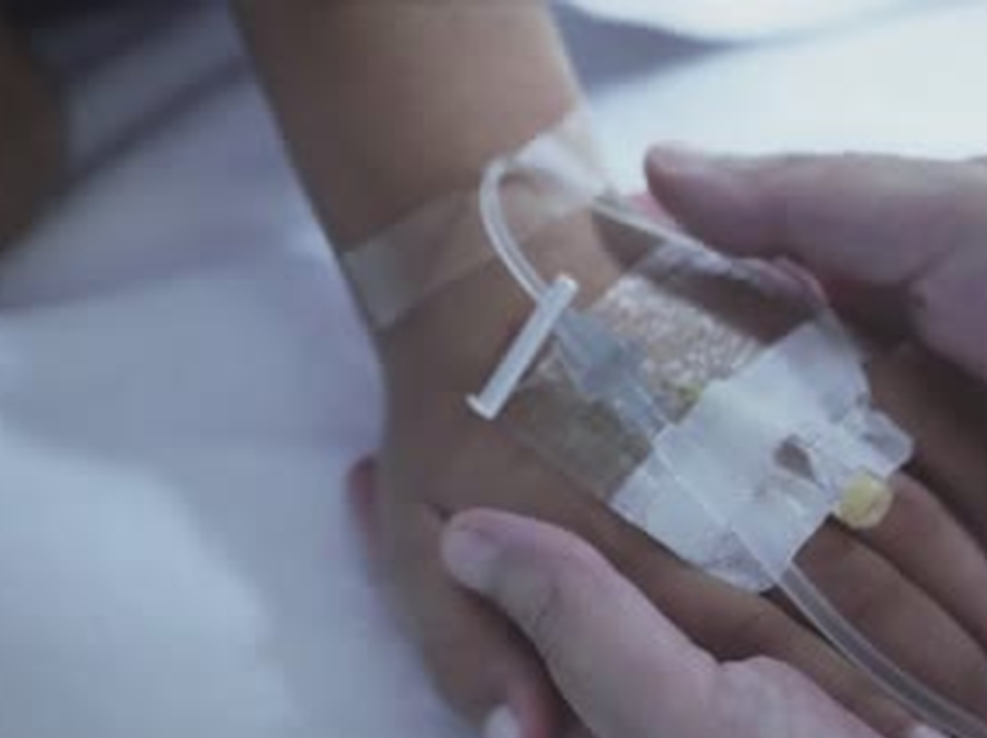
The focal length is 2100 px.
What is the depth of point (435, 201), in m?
0.423
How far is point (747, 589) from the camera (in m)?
0.373
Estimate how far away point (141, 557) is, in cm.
39.6
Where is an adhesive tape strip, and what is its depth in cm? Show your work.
Location: (463, 232)
Edge pixels: (355, 295), (593, 148)
Size in the image = sqrt((593 - 355)^2 + (295 - 148)^2) = 280 px
Physical size: about 5.6 cm
Depth = focal length * physical size / size in the image = 2100 * 5.6 / 280 = 42.0 cm
